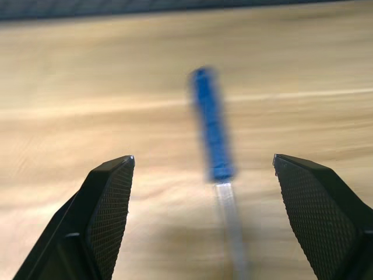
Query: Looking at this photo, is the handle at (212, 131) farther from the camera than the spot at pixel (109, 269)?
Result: Yes
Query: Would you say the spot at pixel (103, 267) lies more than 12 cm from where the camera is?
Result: No
